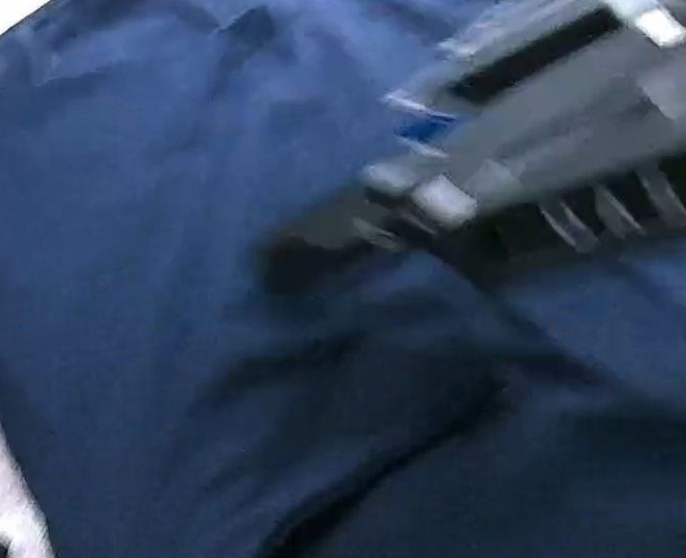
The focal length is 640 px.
Input: Work out how far the spot at pixel (207,228) is from the camera's viewpoint.
Output: about 17.6 centimetres
Input: How far is the spot at pixel (246,252) from the spot at pixel (440,469)?
Output: about 7.7 centimetres
Input: Guess how far the spot at pixel (390,110) is from the lens.
Output: about 21.0 centimetres
Input: I wonder if the spot at pixel (246,252) is further away from the camera than the spot at pixel (617,538).
Output: yes
